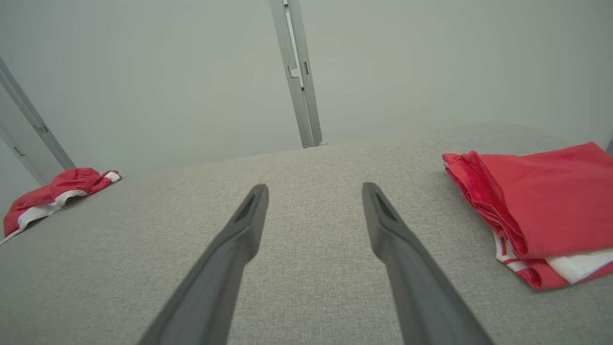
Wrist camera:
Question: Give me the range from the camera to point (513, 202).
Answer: around 8.1 inches

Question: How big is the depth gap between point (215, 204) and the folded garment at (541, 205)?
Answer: around 5.6 inches

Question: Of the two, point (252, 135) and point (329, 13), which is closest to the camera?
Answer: point (329, 13)

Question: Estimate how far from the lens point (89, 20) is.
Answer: around 24.6 inches

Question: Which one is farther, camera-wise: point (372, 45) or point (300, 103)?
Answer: point (300, 103)

